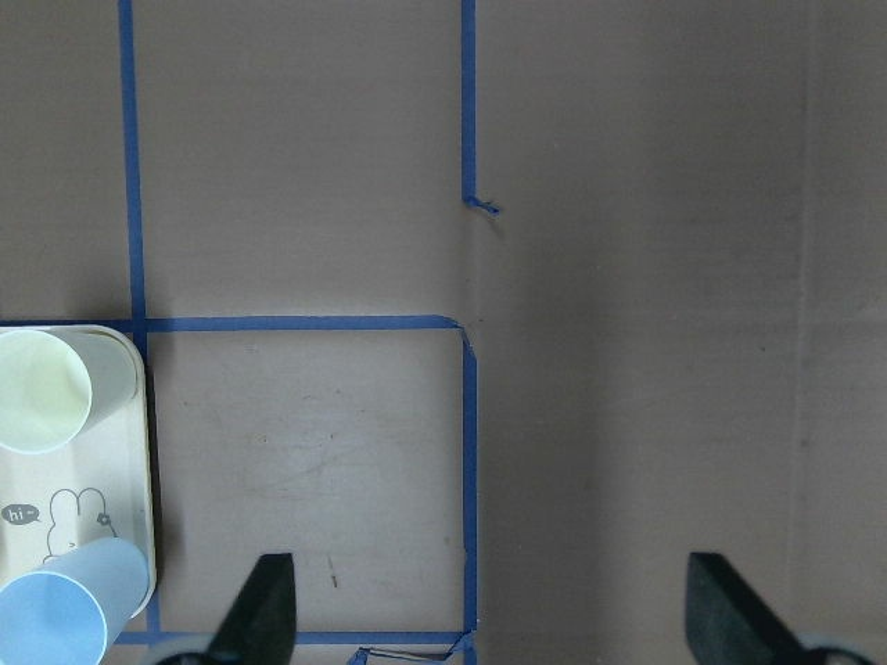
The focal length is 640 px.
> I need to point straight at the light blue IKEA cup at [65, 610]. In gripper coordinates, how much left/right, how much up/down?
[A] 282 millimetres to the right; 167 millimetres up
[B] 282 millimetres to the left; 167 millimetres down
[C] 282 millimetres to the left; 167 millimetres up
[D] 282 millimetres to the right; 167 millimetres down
B
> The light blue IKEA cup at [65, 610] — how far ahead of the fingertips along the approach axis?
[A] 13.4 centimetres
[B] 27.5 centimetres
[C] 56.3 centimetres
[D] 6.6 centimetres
B
